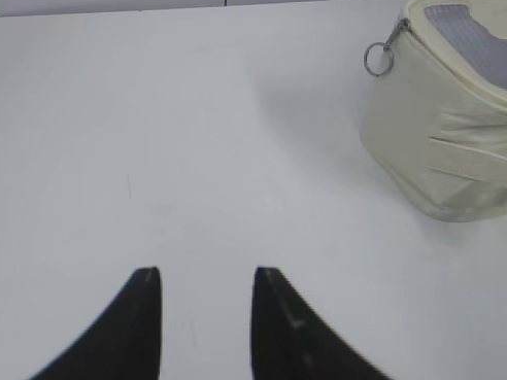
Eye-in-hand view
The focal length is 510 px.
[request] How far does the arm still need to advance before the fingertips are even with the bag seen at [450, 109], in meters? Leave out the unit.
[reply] 0.275
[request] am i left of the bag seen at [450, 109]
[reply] yes
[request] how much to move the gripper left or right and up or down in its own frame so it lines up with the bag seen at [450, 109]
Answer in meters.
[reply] right by 0.190 / down by 0.026
